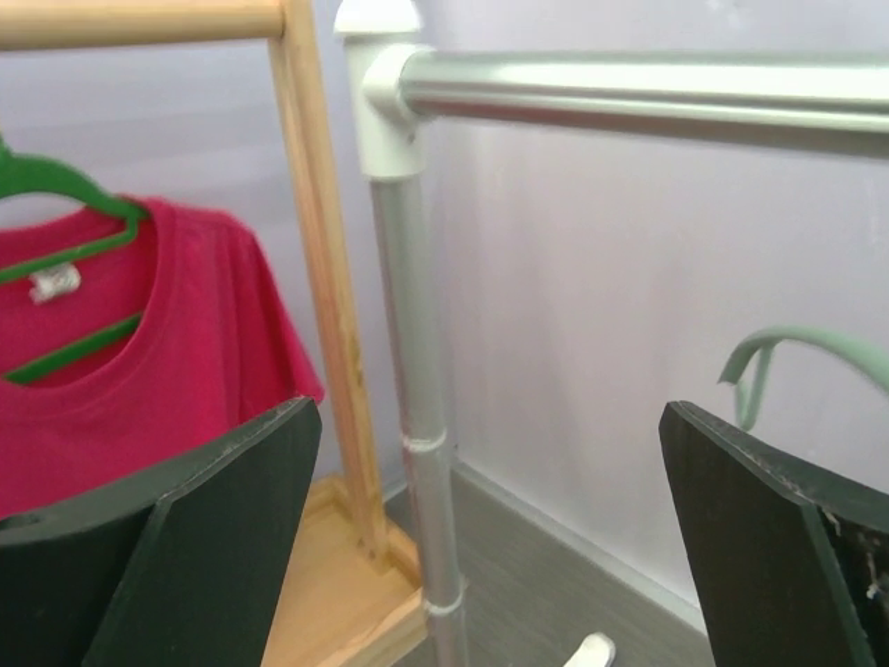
<question>Where's the red cloth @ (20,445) relative to the claw, left or right?
A) right B) left</question>
<answer>B)</answer>
